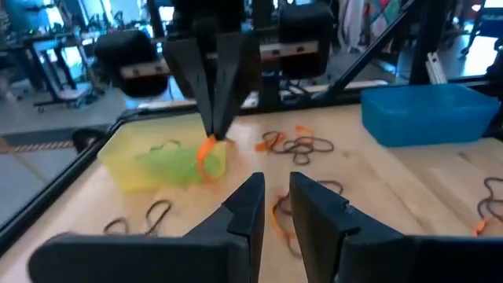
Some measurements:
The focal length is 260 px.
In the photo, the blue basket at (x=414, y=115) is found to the right of the gripper.
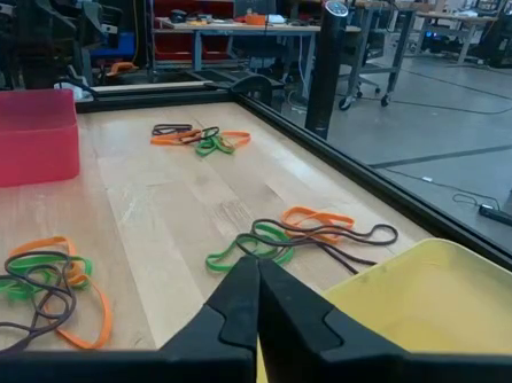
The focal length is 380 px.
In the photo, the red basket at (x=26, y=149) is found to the left of the gripper.
